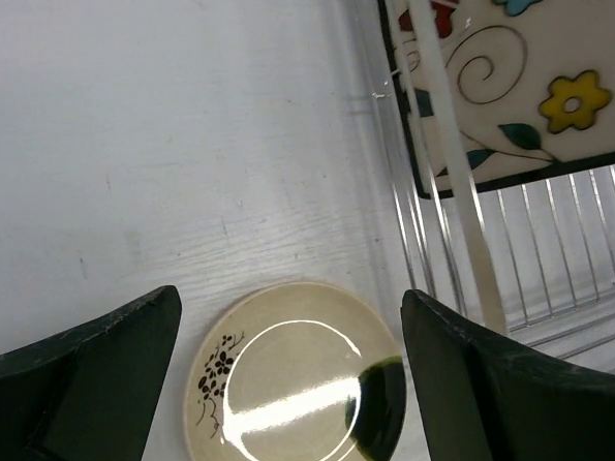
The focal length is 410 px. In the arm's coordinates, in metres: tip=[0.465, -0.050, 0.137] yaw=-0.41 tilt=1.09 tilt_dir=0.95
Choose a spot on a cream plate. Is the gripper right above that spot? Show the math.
Cream plate: at (296, 393)
Where the gripper would land: (226, 306)
Error right in the picture ≈ 0.049 m
Error up in the picture ≈ -0.058 m
Picture right, in the arm's axes = (cos(yaw), sin(yaw)) = (cos(-0.41), sin(-0.41)) = (0.917, -0.399)
Picture up, in the arm's axes = (-sin(yaw), cos(yaw)) = (0.399, 0.917)
Move = error right · picture right + error up · picture up = 0.049 · (0.917, -0.399) + (-0.058) · (0.399, 0.917) = (0.022, -0.073) m
New position = tip + move = (0.465, -0.050) + (0.022, -0.073) = (0.487, -0.123) m
Distance to move = √(0.022² + (-0.073)²) = 0.076 m
Lined up (within 0.02 m)? 0.076 ≥ 0.02, so no
